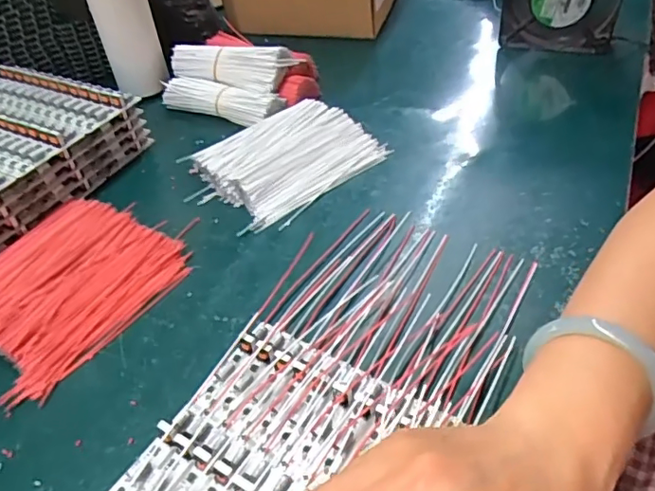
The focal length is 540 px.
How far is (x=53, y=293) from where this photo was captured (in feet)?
1.276

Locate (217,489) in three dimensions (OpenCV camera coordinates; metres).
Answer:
(-0.061, 0.134, 0.296)

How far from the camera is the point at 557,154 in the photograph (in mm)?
513

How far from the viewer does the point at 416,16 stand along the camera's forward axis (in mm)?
713

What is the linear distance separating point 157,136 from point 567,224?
0.407 metres

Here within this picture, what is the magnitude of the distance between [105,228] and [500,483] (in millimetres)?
352

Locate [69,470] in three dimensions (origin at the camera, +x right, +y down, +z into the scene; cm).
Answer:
(-15.0, 13.1, 30.9)

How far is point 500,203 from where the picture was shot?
0.450 meters

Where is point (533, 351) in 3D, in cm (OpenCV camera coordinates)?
(10.9, 5.6, 29.3)

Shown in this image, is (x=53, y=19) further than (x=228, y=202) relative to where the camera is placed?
Yes

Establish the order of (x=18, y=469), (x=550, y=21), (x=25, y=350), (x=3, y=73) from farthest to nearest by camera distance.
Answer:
(x=550, y=21) > (x=3, y=73) > (x=25, y=350) > (x=18, y=469)

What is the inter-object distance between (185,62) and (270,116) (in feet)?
0.461

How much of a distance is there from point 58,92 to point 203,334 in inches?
12.55

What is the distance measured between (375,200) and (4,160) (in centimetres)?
32.1

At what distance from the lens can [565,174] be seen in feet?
1.563

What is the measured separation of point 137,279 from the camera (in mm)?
412

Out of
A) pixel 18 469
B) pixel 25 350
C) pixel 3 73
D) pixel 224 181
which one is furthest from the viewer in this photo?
pixel 3 73

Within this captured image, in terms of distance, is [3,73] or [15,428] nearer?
[15,428]

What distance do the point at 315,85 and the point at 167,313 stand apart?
12.77 inches

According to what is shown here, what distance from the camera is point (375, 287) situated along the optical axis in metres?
0.401

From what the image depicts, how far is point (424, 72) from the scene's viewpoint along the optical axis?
62.8 centimetres

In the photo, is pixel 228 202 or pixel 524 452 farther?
pixel 228 202

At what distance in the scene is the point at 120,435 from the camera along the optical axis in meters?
0.324
